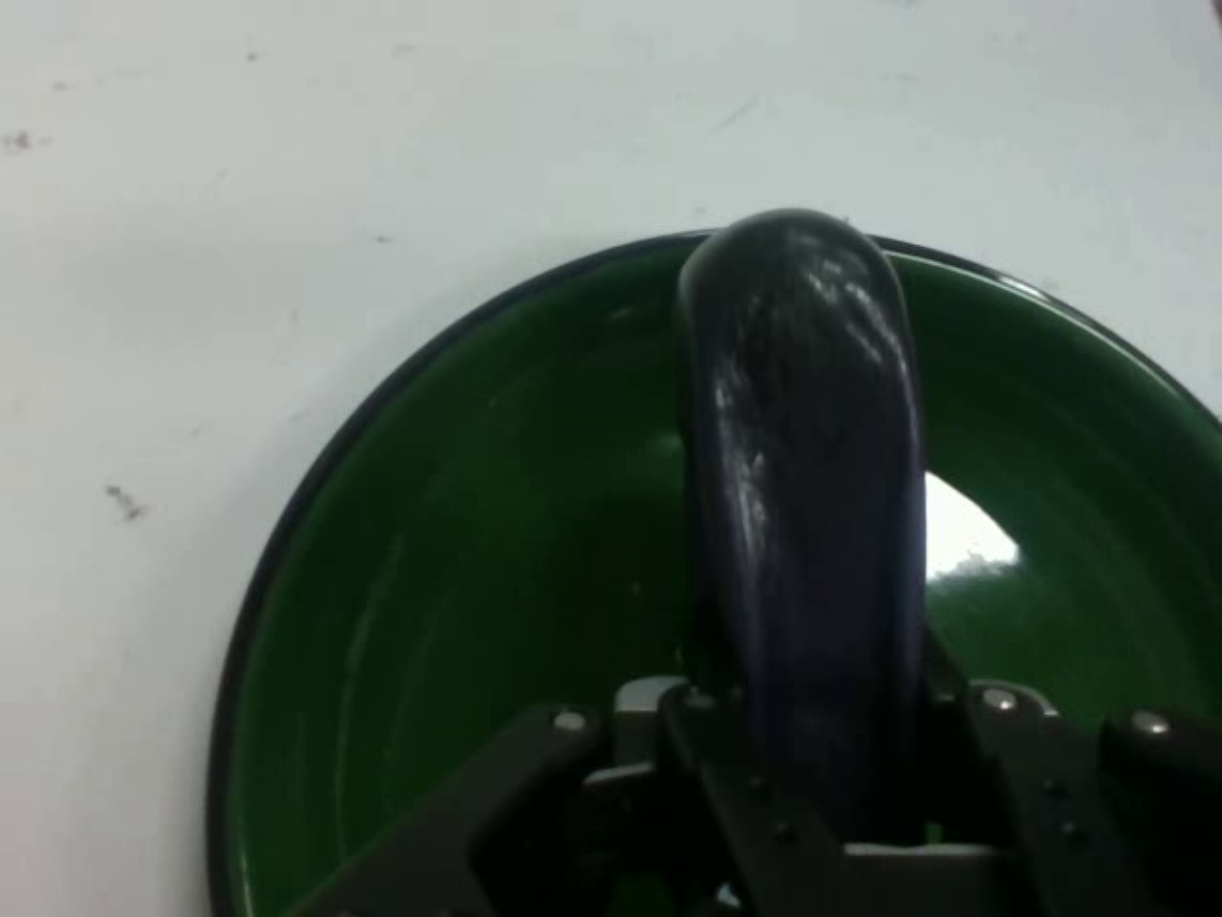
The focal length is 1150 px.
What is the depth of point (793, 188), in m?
0.30
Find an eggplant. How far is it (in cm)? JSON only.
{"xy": [812, 495], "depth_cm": 15.8}
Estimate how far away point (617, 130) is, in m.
0.30
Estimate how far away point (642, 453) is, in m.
0.26
